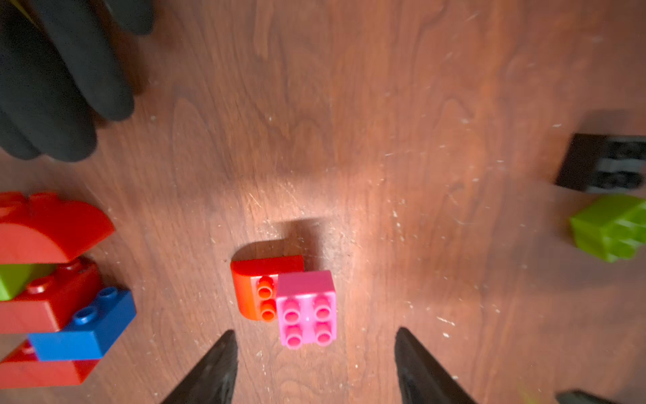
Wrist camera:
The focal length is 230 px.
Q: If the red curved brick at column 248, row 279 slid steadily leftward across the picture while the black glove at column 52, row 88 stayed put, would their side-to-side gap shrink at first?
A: yes
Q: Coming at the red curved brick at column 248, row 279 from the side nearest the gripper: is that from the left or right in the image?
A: right
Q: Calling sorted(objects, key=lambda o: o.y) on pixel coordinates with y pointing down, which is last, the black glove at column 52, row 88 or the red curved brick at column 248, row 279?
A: the red curved brick
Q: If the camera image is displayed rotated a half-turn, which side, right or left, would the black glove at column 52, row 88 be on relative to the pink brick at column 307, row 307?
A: right
